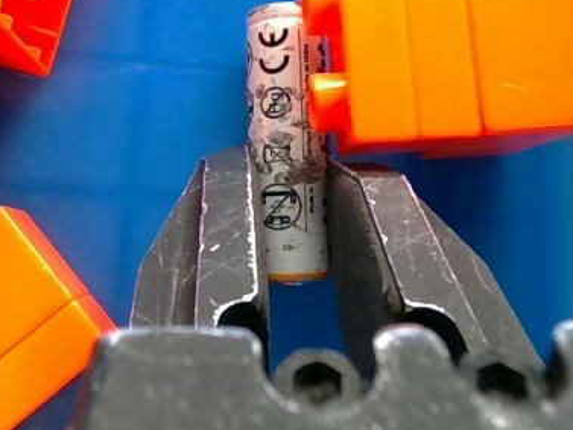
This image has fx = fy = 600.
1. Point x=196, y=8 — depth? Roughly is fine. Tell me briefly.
It's roughly 131 mm from the lens.
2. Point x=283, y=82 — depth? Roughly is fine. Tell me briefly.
It's roughly 103 mm from the lens.
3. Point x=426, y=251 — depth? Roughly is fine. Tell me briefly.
It's roughly 76 mm from the lens.
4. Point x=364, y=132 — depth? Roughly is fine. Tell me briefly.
It's roughly 94 mm from the lens.
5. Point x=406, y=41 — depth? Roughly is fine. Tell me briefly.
It's roughly 93 mm from the lens.
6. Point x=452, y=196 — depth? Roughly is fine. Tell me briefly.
It's roughly 133 mm from the lens.
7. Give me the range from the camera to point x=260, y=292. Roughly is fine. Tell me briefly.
Roughly 69 mm from the viewpoint.
